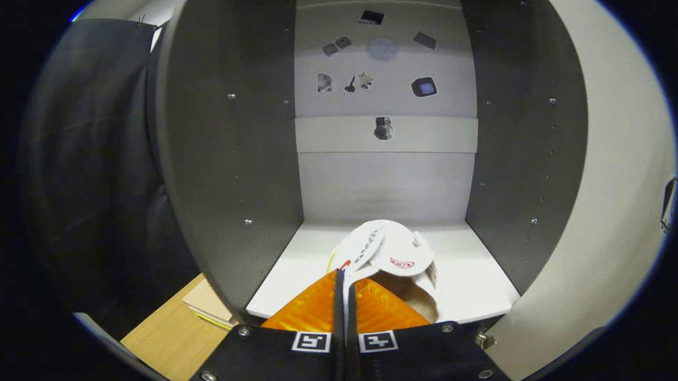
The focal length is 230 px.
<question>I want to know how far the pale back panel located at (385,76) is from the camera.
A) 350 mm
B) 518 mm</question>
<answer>A</answer>
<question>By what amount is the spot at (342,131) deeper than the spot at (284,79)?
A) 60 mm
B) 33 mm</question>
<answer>A</answer>
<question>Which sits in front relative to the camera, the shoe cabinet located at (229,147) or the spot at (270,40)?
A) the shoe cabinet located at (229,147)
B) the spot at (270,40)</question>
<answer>A</answer>
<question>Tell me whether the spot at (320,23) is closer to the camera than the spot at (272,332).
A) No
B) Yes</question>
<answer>A</answer>
